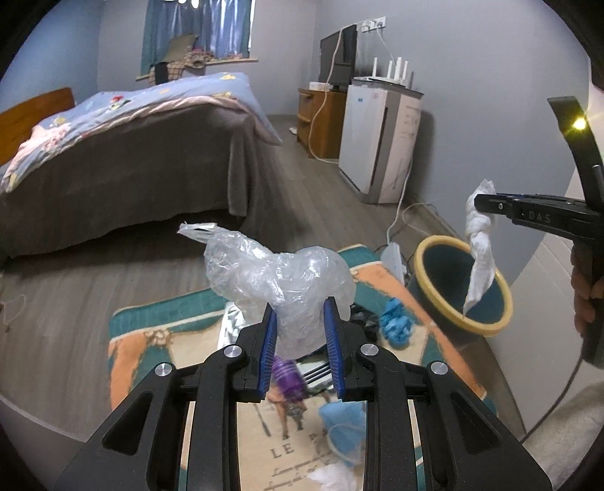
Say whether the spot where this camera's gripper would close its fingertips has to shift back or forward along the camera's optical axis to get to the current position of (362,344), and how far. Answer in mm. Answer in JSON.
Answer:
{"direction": "back", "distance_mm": 54}

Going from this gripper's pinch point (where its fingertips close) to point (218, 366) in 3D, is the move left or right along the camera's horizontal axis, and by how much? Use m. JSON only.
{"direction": "left", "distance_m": 0.026}

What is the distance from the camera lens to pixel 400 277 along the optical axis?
639 mm

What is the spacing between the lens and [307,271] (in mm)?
126

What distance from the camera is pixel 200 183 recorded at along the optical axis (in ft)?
2.089

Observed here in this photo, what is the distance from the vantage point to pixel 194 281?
66.4 centimetres

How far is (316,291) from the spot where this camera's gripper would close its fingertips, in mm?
19

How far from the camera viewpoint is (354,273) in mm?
405

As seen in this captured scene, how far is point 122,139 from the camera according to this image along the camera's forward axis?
0.501 metres

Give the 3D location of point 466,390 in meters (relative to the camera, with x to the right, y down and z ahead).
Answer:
(0.049, 0.042, 0.047)

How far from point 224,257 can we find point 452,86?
3.629 feet

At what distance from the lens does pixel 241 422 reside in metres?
0.218

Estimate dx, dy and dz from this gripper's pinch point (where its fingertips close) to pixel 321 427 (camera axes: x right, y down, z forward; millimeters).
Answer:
(22, 180, 90)

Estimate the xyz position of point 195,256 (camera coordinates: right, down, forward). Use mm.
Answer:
(-372, 24, 746)

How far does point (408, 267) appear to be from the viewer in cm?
77.3

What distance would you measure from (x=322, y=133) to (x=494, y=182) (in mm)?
1152

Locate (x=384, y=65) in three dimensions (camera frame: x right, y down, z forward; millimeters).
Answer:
(483, -1087, 996)

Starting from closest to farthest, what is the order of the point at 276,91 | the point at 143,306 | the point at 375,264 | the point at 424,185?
the point at 143,306 → the point at 375,264 → the point at 424,185 → the point at 276,91

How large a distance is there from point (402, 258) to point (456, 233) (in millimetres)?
310

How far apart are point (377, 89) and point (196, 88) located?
0.707 meters

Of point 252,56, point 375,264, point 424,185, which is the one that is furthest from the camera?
point 252,56

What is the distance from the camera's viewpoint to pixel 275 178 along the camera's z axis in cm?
125.7

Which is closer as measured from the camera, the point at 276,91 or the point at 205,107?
the point at 205,107

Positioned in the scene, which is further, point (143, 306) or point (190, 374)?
point (143, 306)

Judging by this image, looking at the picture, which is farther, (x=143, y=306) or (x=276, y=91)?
(x=276, y=91)

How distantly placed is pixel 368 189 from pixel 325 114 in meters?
0.693

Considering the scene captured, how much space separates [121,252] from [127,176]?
32.9 cm
